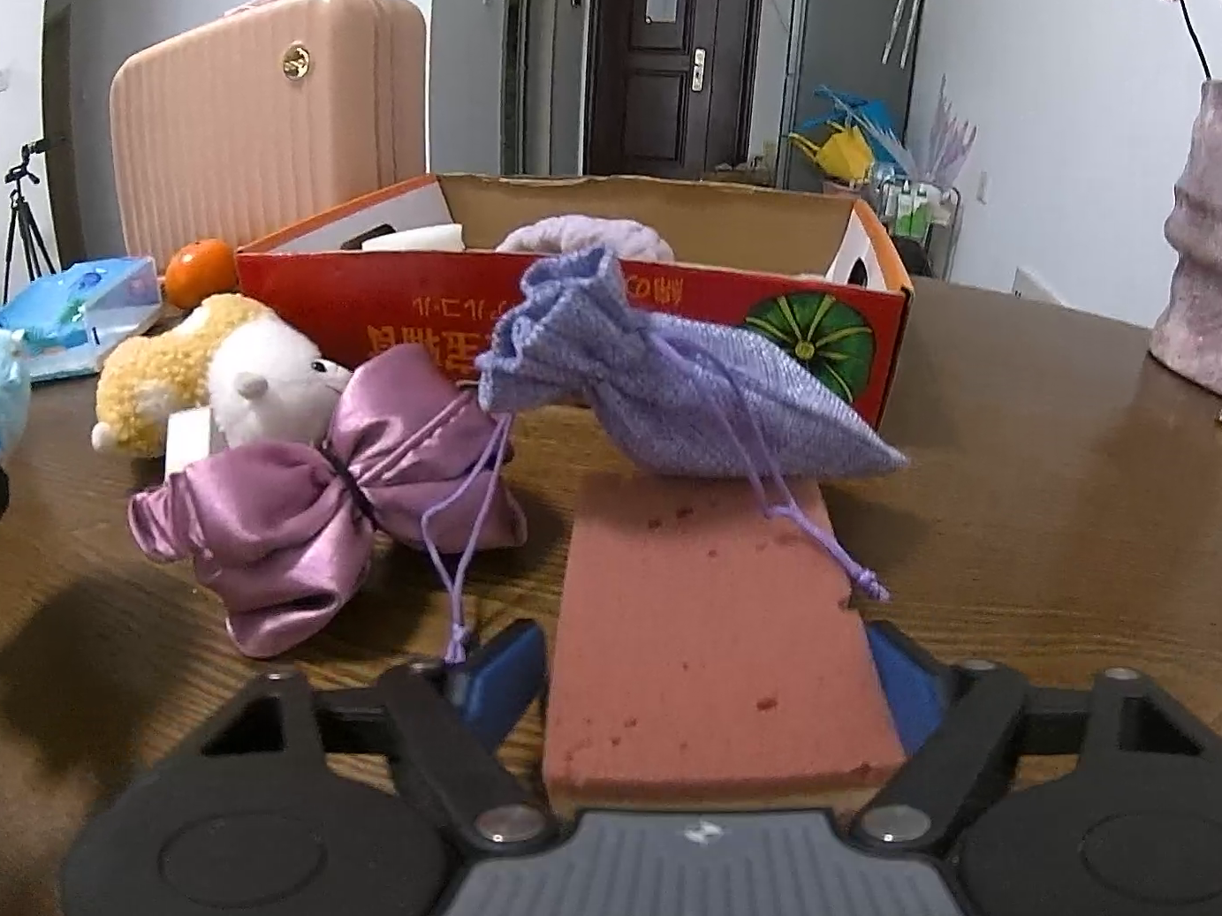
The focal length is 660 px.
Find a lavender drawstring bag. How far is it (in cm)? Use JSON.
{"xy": [692, 398], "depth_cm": 16.0}
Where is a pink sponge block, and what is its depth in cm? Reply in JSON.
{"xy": [711, 662], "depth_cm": 13.3}
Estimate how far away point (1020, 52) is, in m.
1.26
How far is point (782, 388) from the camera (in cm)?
17.0
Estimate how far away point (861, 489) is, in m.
0.25
